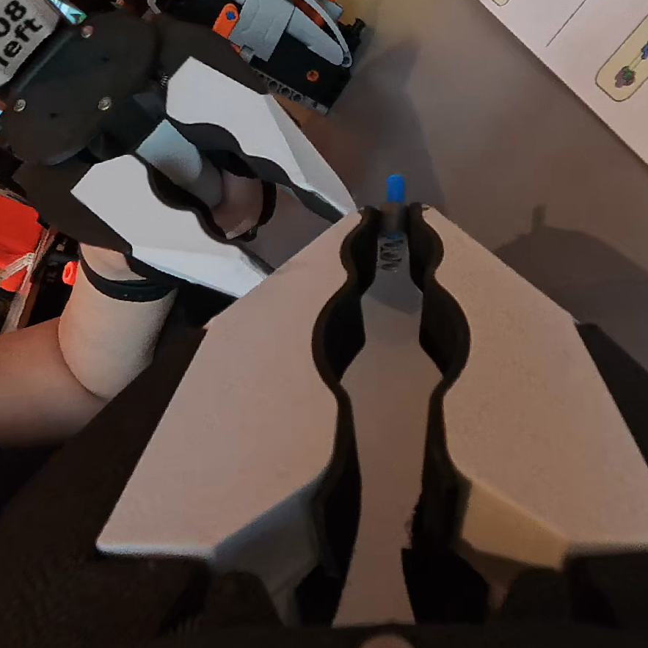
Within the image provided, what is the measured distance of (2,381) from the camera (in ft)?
1.566

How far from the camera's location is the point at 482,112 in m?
0.216

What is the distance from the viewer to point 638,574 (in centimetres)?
6.1

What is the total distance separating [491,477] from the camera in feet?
0.234

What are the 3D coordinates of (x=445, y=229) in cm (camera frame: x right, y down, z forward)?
(2.6, -2.0, 11.9)

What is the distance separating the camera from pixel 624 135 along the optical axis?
15.2 cm

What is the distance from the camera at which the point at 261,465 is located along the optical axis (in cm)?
7.7

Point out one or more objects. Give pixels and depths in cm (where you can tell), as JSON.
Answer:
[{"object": "blue pin", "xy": [395, 187], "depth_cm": 14.6}, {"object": "bent grey beam", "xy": [392, 271]}, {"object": "partly built model", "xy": [257, 8], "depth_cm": 30.3}]

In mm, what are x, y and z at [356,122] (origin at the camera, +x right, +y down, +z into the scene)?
(20, -113, 316)

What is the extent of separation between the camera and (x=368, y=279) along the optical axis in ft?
0.429

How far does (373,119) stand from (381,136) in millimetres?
21

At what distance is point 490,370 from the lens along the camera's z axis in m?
0.086
